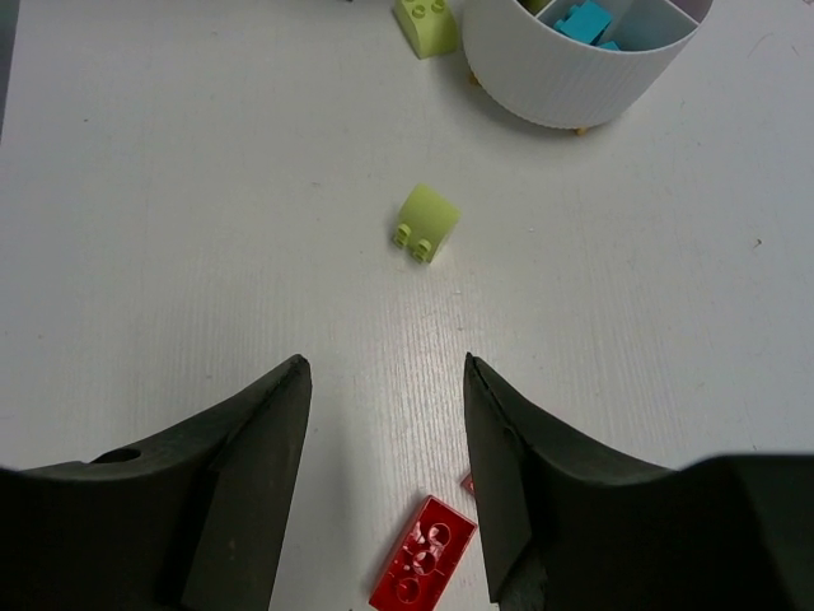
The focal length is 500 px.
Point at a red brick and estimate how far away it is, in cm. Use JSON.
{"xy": [426, 570], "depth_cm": 26.5}
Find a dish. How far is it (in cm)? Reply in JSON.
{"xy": [571, 77], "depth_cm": 30.0}
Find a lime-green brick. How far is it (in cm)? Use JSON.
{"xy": [426, 220], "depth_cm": 29.9}
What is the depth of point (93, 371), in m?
0.29
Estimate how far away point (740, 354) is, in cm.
34.4
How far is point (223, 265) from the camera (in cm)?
31.8
